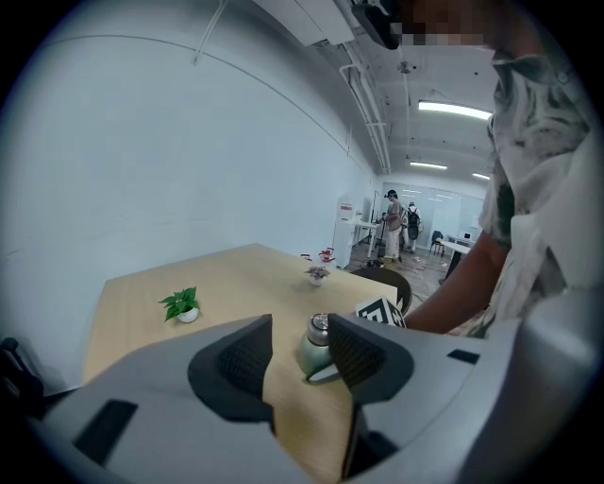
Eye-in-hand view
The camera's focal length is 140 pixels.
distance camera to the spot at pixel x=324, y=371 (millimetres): 194
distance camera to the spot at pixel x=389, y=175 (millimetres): 4756
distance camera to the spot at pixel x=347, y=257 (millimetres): 2771
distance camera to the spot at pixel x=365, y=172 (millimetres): 3655
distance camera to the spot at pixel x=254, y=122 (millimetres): 888
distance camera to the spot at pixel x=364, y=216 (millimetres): 4336
